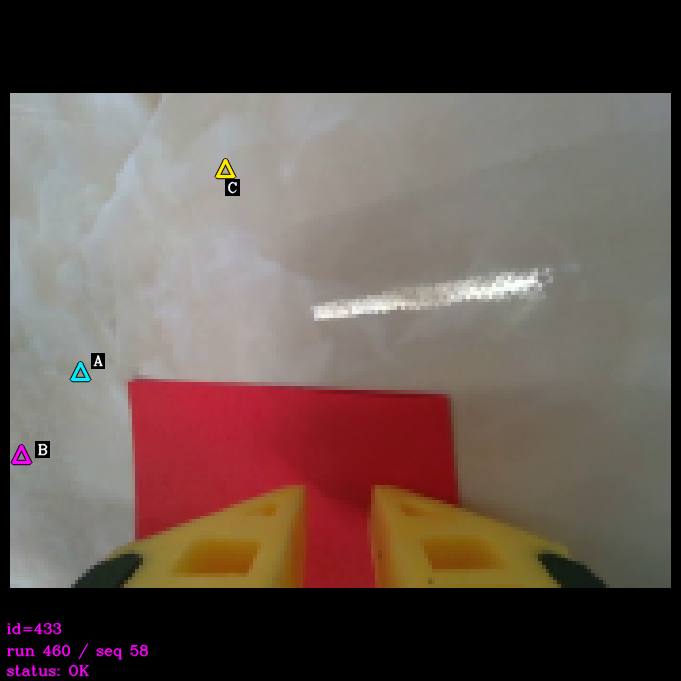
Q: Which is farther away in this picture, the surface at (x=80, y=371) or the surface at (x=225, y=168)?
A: The surface at (x=80, y=371)
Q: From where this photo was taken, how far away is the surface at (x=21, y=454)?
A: 18.3 centimetres
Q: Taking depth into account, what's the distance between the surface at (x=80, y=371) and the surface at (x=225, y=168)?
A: 9.1 centimetres
